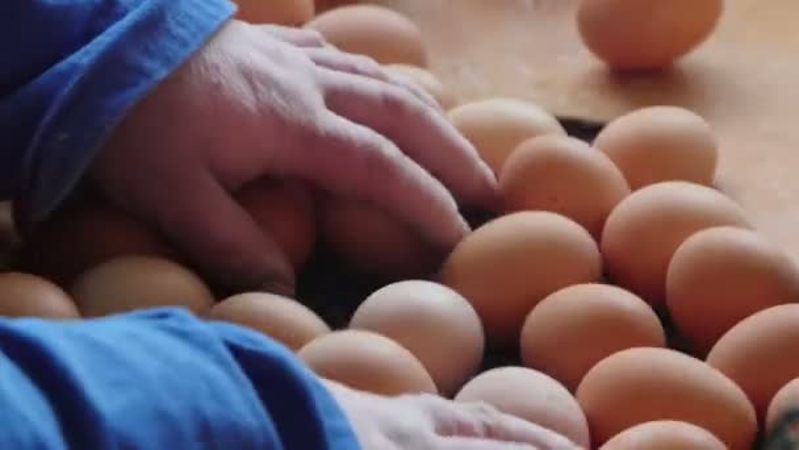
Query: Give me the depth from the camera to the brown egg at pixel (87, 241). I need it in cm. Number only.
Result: 75.7
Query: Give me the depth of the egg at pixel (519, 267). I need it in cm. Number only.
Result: 75.6
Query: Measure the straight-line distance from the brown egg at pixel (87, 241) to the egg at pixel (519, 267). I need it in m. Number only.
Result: 0.160
